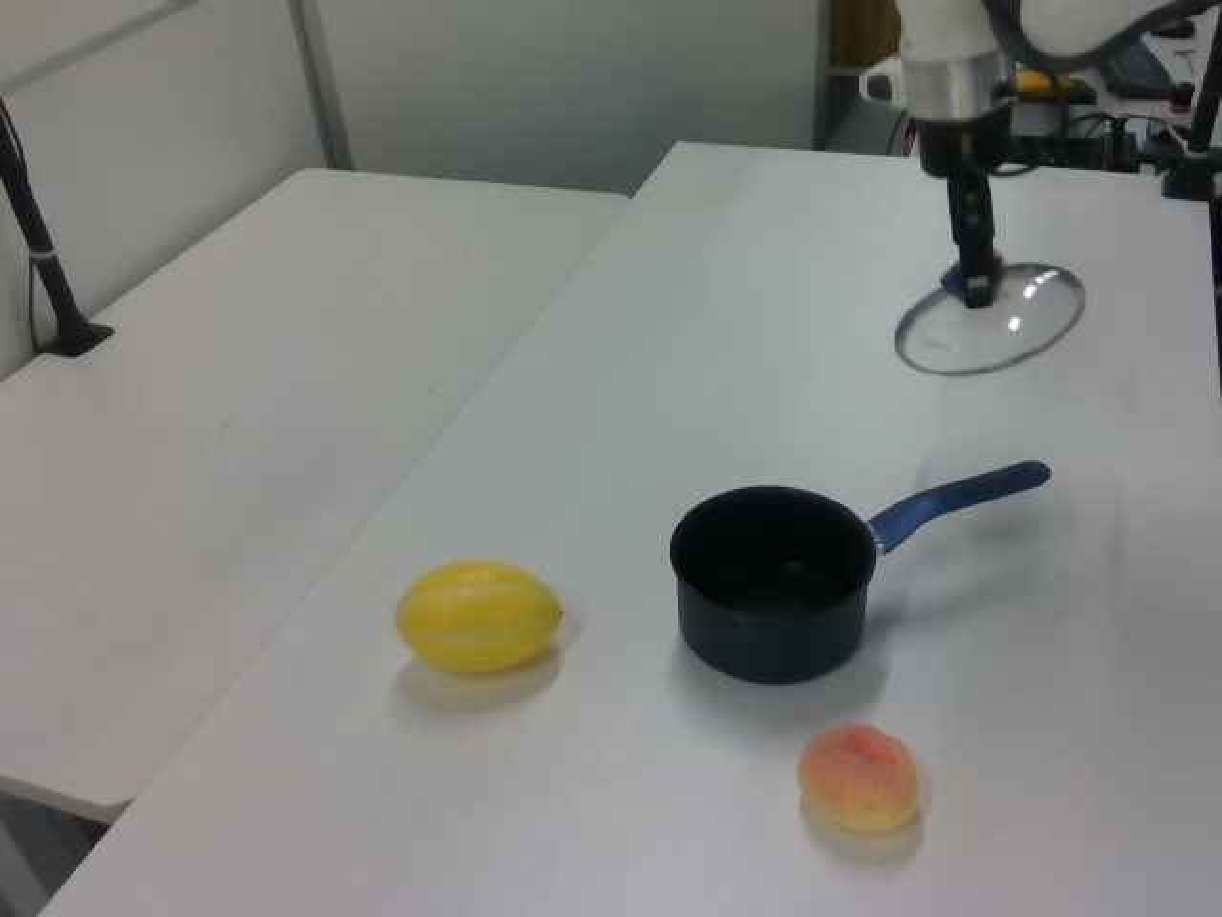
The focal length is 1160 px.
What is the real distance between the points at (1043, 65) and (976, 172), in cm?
15.0
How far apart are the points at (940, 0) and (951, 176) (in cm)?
14.8
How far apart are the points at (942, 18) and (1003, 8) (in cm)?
9.0
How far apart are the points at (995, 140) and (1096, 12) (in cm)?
18.2
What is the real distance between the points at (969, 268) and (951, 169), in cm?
8.6
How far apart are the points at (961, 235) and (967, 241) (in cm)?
0.8
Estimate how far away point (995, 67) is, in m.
0.911
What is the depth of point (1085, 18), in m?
0.777
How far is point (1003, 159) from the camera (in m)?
0.966
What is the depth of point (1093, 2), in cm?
77.1
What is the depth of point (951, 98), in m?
0.922
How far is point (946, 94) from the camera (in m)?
0.922
